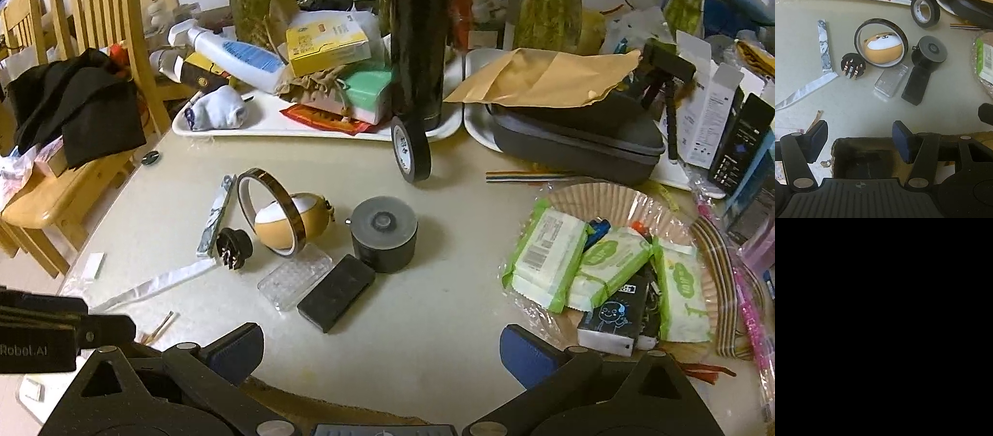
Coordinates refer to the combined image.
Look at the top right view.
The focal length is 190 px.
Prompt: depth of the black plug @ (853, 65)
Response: 30.2 cm

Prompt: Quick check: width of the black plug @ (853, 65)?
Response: 3.7 cm

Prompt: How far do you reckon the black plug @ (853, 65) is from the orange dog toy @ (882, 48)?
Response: 5.2 cm

